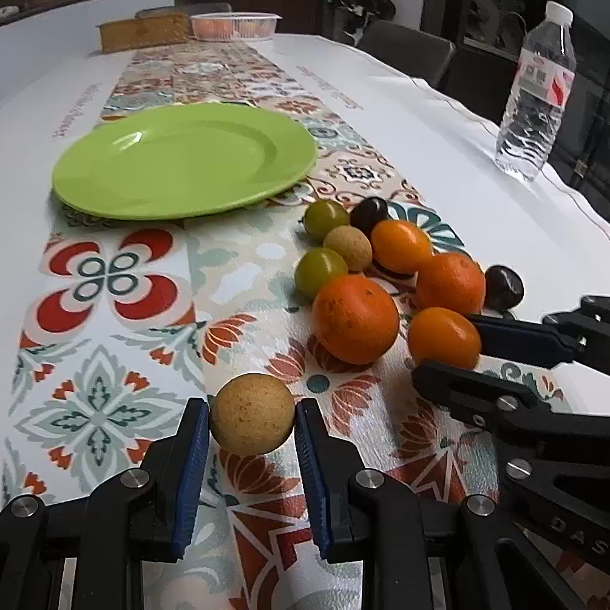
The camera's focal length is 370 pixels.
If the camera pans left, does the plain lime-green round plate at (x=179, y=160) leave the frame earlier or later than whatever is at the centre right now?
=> later
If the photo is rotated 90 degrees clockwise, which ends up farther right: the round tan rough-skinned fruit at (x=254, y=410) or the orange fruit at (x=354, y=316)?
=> the orange fruit
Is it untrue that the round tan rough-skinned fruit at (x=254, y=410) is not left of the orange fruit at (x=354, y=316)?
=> yes
